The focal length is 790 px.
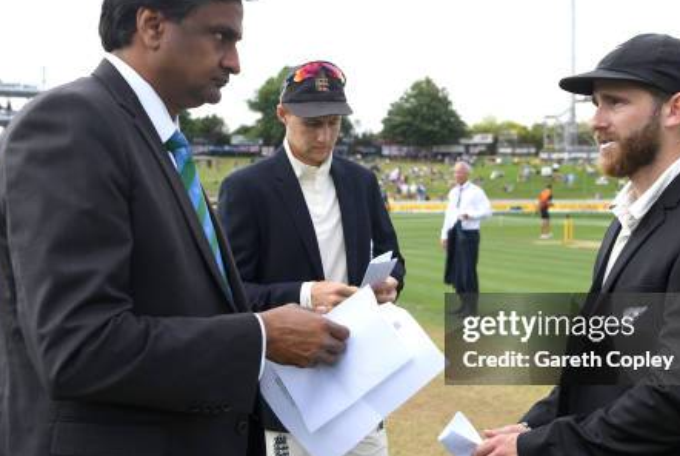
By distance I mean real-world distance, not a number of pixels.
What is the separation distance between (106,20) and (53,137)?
0.50 m

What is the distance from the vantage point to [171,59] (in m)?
2.18

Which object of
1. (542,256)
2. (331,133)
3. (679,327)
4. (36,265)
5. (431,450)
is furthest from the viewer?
(542,256)

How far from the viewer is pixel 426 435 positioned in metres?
6.63

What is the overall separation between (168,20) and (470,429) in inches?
64.7

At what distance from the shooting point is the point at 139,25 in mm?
2142

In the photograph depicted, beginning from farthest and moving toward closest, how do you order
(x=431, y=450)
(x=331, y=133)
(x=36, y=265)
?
(x=431, y=450) → (x=331, y=133) → (x=36, y=265)

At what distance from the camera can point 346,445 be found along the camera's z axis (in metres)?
2.34

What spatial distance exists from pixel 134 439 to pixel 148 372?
0.75 feet

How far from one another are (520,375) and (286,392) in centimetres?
481

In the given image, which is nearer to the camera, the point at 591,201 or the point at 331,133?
the point at 331,133

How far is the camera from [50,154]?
1.83 metres

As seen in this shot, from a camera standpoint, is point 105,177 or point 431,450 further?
point 431,450

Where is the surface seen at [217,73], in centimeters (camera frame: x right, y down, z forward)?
(-35, -44, 227)

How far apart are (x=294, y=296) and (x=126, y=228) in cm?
175

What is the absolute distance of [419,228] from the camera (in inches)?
1336

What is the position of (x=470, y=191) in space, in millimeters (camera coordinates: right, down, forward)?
(2369, -658, 14356)

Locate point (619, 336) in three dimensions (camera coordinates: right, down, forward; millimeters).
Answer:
(891, 346, 2499)

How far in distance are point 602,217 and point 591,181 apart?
24.0 metres

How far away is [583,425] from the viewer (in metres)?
2.44

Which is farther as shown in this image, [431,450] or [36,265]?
[431,450]

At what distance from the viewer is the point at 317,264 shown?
3882mm

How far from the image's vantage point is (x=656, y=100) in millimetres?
2601
